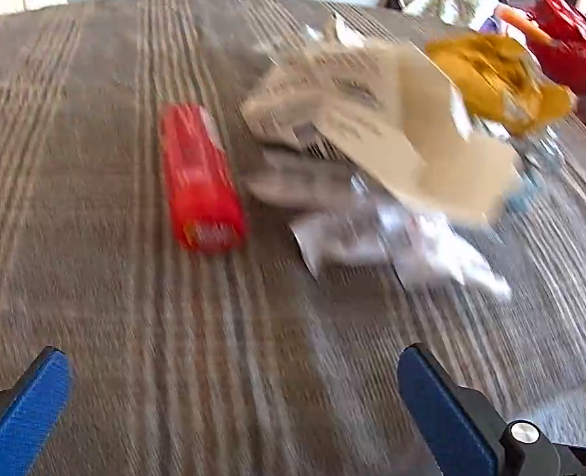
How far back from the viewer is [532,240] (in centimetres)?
24.3

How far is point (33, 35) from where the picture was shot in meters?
0.322

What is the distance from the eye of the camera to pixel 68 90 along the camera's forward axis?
0.259 meters

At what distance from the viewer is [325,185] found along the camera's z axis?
23.4 cm

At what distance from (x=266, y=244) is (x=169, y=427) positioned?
0.324 ft

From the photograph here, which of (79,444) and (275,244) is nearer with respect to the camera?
(79,444)

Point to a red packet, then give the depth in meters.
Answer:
[200,178], 0.181 meters

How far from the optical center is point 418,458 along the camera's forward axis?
0.471 feet

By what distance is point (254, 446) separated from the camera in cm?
13.6

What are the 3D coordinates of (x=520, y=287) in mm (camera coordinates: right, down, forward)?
(137, 29, 213)

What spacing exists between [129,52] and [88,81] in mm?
58

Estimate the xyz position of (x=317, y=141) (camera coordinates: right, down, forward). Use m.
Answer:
(0.016, -0.059, 0.243)

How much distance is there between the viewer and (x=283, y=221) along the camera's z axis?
0.210 meters

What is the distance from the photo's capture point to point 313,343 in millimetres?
168

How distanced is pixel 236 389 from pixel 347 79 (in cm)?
14.1

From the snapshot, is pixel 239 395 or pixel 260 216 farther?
pixel 260 216

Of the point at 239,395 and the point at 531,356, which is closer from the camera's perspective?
the point at 239,395

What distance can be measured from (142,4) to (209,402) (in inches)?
17.76
